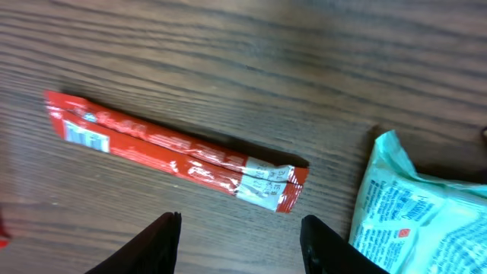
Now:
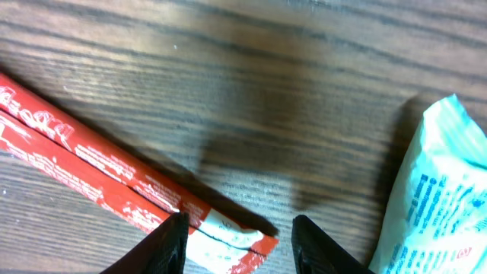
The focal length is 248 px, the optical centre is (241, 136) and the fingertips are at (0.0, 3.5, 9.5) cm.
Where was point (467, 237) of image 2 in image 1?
[404, 222]
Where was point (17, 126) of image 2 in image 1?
[113, 134]
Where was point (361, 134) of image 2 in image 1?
[340, 149]
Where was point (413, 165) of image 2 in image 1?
[367, 173]
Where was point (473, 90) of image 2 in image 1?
[419, 122]
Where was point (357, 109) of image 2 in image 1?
[336, 132]
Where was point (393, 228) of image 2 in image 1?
[357, 214]
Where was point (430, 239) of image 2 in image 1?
[377, 222]
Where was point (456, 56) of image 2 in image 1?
[405, 99]
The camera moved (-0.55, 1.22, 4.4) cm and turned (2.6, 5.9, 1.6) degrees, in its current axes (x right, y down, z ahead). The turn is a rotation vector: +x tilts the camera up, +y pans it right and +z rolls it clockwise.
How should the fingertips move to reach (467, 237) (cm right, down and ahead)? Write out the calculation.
Same point in image 1: (404, 222)
Lens distortion: small
Without the rotation = (404, 222) rotated by (-2.6, -5.9, -1.6) degrees = (374, 225)
Parallax in x = 374 - 467 = -93 px
Pixels from centre = 374 - 241 = 133 px
Depth = (focal length × move right - pixels from centre × move ahead) / parallax = (248 × (-0.55) - 133 × 4.4) / (-93) = (-136.4 - 585.2) / (-93) = -721.6 / (-93) = 7.8 cm
Right of the camera = (x - centre x) × depth / focal length = (467 - 241) × 7.8 / 248 = 7.1 cm
Down from the camera = (y - centre y) × depth / focal length = (237 - 136) × 7.8 / 248 = 3.2 cm
From the fingertips = (right, down, depth) - fingertips = (7.1, 3.2, 7.8) - (0.0, 3.5, 9.5) = (7.1, -0.3, -1.7) cm
Between the fingers? no
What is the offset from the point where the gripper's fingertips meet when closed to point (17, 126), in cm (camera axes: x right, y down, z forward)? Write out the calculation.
Same point in image 1: (113, 134)
Lens distortion: small
Without the rotation = (113, 134) rotated by (-2.6, -5.9, -1.6) degrees = (79, 150)
Parallax in x = 79 - 17 = 62 px
Pixels from centre = 79 - 241 = -162 px
Depth = (focal length × move right - pixels from centre × move ahead) / parallax = (248 × (-0.55) - (-162) × 4.4) / 62 = (-136.4 - (-712.8)) / 62 = 576.4 / 62 = 9.3 cm
Right of the camera = (x - centre x) × depth / focal length = (17 - 241) × 9.3 / 248 = -8.4 cm
Down from the camera = (y - centre y) × depth / focal length = (126 - 136) × 9.3 / 248 = -0.4 cm
From the fingertips = (right, down, depth) - fingertips = (-8.4, -0.4, 9.3) - (0.0, 3.5, 9.5) = (-8.4, -3.9, -0.2) cm
Between the fingers? no
